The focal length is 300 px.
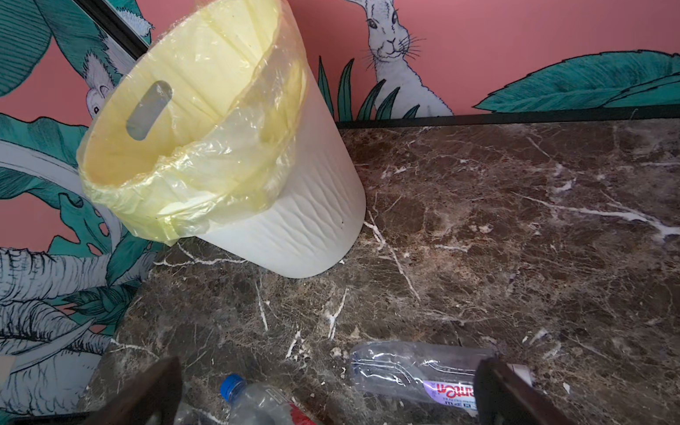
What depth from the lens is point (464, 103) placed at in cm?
51.2

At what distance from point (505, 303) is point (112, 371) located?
0.69 metres

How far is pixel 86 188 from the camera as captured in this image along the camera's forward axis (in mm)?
262

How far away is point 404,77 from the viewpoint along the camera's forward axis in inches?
19.94

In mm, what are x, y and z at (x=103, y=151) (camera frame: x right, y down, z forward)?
(-269, -65, 322)

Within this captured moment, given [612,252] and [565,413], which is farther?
[612,252]

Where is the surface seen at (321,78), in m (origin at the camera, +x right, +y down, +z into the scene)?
(-0.037, -0.241, 0.560)

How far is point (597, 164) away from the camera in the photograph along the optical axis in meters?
0.39

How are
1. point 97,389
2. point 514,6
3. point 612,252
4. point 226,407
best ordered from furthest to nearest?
point 97,389
point 226,407
point 514,6
point 612,252

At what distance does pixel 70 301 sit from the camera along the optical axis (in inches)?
22.51

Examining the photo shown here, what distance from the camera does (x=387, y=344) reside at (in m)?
0.35

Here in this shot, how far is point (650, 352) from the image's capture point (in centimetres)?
30.1

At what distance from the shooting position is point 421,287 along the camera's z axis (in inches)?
16.06

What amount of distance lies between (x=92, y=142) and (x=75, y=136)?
345 mm

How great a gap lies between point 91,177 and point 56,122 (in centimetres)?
40.1

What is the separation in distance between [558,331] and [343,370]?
253 mm

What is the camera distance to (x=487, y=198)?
426 mm

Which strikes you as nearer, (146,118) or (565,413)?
(565,413)

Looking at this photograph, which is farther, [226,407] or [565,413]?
[226,407]

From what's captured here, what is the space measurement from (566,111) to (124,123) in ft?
2.02

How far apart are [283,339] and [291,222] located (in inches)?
8.01

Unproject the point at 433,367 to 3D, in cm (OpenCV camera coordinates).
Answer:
(9.7, 15.0, 31.6)

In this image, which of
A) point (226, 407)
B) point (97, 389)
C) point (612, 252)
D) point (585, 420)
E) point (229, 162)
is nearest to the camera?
point (229, 162)
